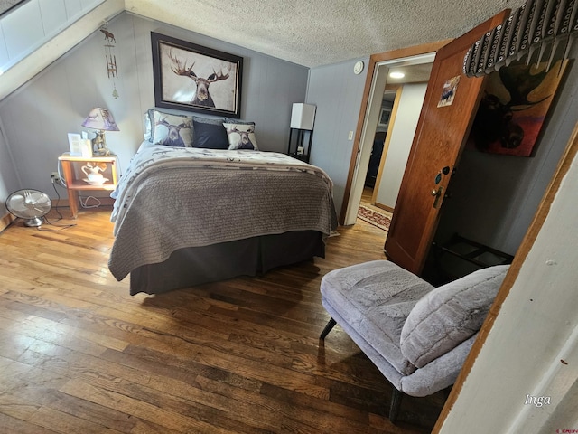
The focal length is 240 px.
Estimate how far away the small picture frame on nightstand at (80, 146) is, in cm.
251.2
